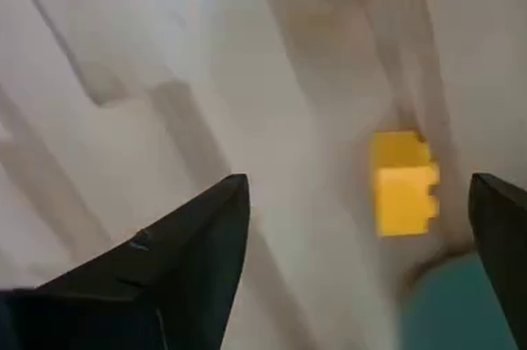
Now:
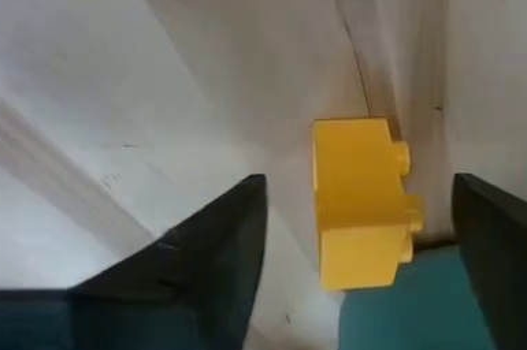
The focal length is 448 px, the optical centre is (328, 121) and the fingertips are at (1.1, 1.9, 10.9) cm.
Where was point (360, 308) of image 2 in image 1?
[411, 310]
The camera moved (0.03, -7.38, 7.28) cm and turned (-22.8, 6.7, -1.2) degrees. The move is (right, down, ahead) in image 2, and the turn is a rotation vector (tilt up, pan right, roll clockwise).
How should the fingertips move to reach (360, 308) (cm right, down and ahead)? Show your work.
In image 1: (411, 310)
Lens distortion: small
Corrected for the turn = (411, 310) rotated by (22.8, -6.7, 1.2) degrees = (351, 121)
Disparity in y = 121 - 308 = -187 px
Pixels from centre = 121 - 121 = 0 px
Depth = (focal length * move down - pixels from centre * move ahead) / disparity = (448 * (-7.38) - 0 * 7.28) / (-187) = (-3306.24 - 0) / (-187) = -3306.24 / (-187) = 17.7 cm
Right of the camera = (x - centre x) * depth / focal length = (360 - 328) * 17.7 / 448 = 1.3 cm
Down from the camera = (y - centre y) * depth / focal length = (308 - 121) * 17.7 / 448 = 7.4 cm
Offset = (right, down, depth) - fingertips = (1.3, 7.4, 17.7) - (1.1, 1.9, 10.9) = (0.2, 5.5, 6.8) cm
Would closing now pinch that exact spot? no
